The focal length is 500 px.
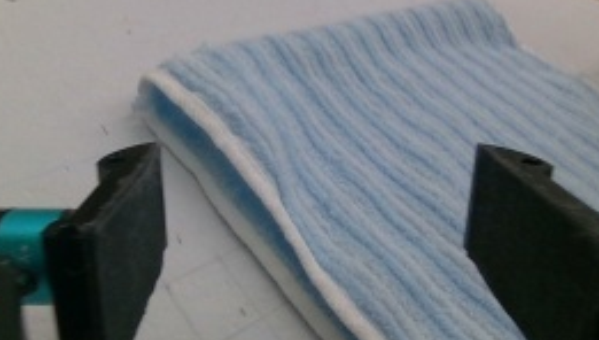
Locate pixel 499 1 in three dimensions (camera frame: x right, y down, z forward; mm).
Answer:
(176, -150, 446)

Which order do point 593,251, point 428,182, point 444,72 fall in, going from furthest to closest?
point 444,72
point 428,182
point 593,251

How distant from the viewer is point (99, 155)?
17.5 cm

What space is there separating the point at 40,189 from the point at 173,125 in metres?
0.052

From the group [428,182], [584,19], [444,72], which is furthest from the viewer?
[584,19]

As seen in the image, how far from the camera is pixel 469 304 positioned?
17.6 centimetres

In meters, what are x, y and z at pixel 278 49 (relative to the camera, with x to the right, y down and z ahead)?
(-0.010, -0.058, 0.239)

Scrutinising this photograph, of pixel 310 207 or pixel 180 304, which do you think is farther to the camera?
pixel 310 207

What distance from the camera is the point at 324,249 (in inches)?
6.92

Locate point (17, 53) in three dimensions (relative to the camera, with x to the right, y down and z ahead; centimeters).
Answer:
(-11.9, -4.9, 19.9)

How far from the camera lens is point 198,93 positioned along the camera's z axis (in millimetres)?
186

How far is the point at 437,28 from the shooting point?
315mm

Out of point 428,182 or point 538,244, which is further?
point 428,182

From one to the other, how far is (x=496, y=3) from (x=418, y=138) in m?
0.265

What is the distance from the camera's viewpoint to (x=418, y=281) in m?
0.178

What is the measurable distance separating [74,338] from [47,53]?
17.1cm

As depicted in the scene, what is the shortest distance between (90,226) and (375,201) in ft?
0.478

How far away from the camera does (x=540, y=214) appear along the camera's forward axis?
0.082 meters

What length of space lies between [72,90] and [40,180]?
50 millimetres

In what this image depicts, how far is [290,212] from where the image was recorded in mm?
182

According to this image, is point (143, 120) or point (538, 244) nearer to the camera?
point (538, 244)

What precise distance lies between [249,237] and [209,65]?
0.077m

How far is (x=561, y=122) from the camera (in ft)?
0.986
